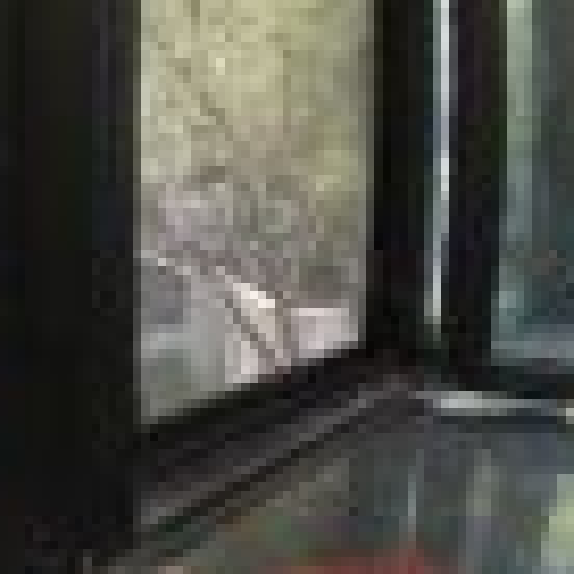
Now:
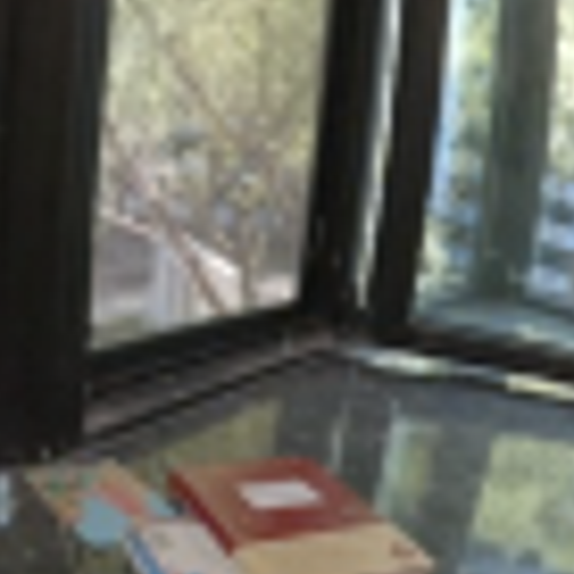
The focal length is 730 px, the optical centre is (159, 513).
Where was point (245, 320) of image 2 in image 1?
[309, 371]
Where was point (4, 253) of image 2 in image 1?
[23, 318]
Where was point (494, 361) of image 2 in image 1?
out of view
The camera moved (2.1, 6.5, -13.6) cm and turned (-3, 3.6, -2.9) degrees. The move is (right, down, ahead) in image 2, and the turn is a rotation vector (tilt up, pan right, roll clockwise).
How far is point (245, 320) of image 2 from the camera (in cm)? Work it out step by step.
Same point in image 1: (309, 371)
Lens distortion: too large to triangulate
Estimated depth ≈ 105.7 cm
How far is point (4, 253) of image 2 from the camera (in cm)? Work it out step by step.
Same point in image 1: (23, 318)
Lens distortion: too large to triangulate
Estimated depth ≈ 61.0 cm
